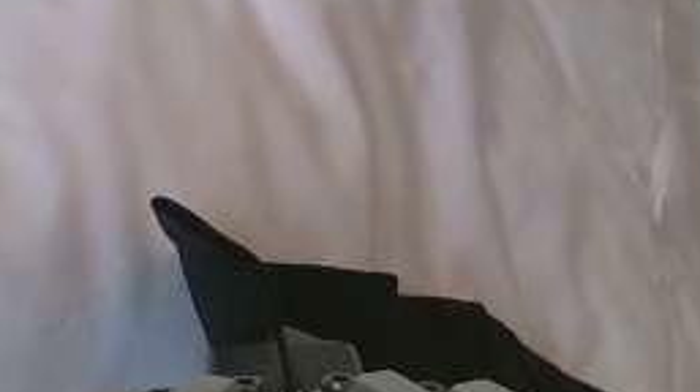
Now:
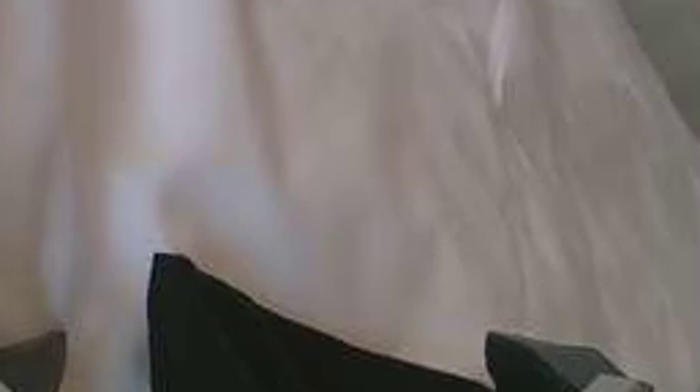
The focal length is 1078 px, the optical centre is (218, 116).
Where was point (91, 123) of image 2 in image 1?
[411, 226]
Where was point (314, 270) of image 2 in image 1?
[533, 325]
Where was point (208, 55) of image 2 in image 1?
[465, 185]
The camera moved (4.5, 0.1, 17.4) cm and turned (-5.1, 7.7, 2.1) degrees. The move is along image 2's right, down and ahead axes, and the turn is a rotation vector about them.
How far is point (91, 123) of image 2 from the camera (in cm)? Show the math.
Match in image 1: (411, 226)
Lens distortion: small
Corrected for the turn = (411, 226) rotated by (5.1, -7.7, -2.1) degrees = (266, 124)
Shift in x = 266 − 91 = 175 px
Pixels from centre = 266 − 218 = 48 px
Depth = (focal length × move right − pixels from centre × move ahead) / shift = (1078 × 4.5 − 48 × 17.4) / 175 = (4851 − 835.2) / 175 = 4015.8 / 175 = 22.9 cm
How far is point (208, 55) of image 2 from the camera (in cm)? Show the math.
Match in image 1: (465, 185)
Lens distortion: small
Corrected for the turn = (465, 185) rotated by (5.1, -7.7, -2.1) degrees = (316, 82)
Shift in x = 316 − 208 = 108 px
Pixels from centre = 316 − 218 = 98 px
Depth = (focal length × move right − pixels from centre × move ahead) / shift = (1078 × 4.5 − 98 × 17.4) / 108 = (4851 − 1705.2) / 108 = 3145.8 / 108 = 29.1 cm
